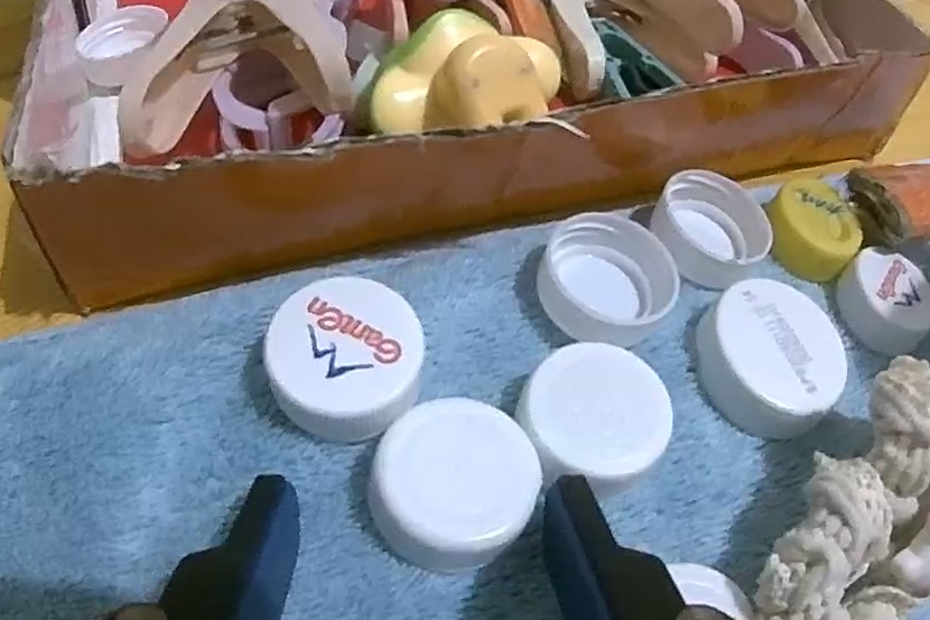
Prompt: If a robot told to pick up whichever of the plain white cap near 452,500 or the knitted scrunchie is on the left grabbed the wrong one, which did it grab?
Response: The knitted scrunchie

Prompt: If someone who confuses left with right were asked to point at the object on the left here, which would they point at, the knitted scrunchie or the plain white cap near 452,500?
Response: The knitted scrunchie

